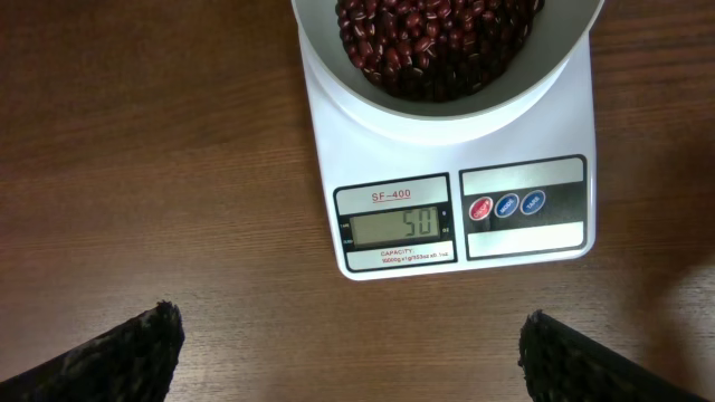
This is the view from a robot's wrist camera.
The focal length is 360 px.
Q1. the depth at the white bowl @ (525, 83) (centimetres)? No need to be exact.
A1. 14

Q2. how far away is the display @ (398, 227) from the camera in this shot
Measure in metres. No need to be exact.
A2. 0.22

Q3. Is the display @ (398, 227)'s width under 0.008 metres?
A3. Nope

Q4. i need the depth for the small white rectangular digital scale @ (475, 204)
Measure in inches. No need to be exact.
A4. 8

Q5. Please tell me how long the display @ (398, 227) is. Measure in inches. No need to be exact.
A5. 2

